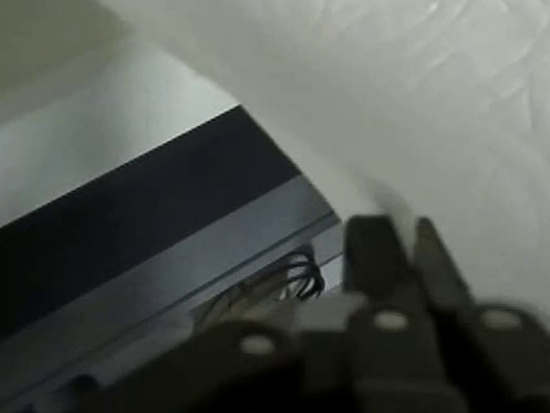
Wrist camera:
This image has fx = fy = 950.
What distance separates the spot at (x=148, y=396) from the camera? Roughly 0.109 metres
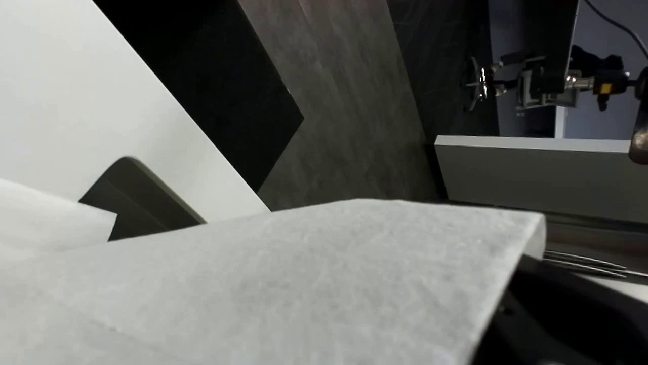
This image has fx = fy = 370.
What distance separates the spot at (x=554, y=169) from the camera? Roughly 3.233 metres
